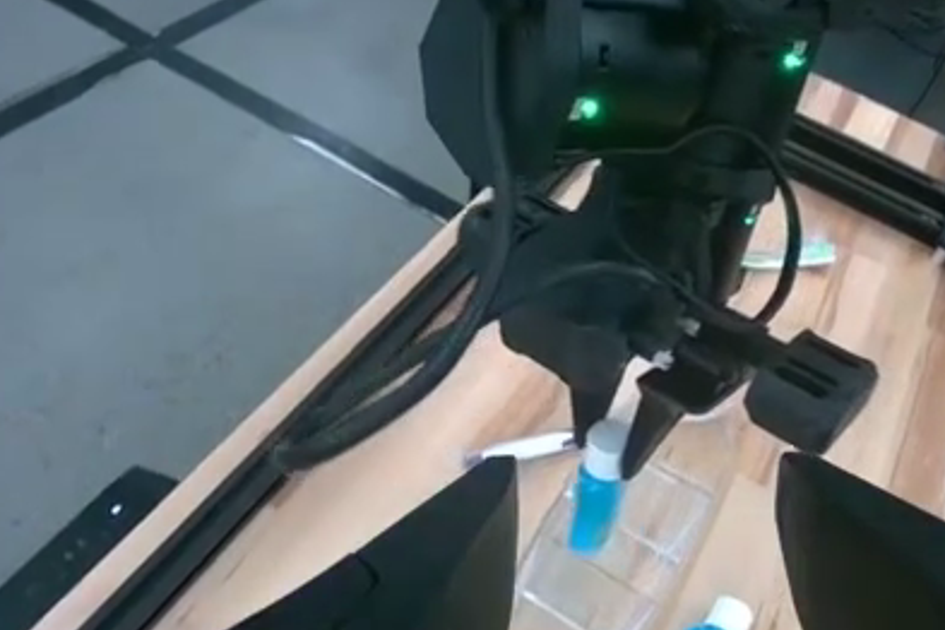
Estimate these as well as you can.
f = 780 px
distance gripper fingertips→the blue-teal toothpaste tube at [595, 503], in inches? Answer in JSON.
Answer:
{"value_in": 11.0}
